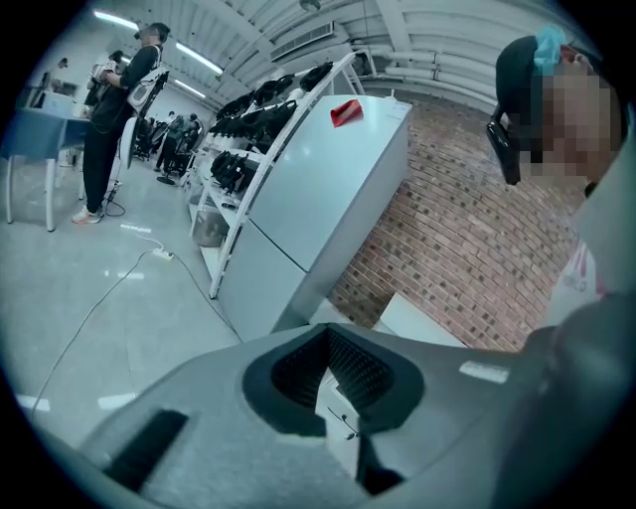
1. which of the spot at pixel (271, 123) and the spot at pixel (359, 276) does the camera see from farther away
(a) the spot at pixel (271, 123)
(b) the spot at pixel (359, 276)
b
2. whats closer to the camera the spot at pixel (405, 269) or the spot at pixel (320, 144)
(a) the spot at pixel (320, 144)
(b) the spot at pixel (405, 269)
a
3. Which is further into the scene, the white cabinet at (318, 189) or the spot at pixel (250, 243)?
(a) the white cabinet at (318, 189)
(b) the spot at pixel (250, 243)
b
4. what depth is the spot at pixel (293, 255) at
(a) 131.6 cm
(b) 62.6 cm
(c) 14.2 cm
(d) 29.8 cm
b
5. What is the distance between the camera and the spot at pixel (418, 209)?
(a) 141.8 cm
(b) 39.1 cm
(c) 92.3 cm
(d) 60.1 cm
c
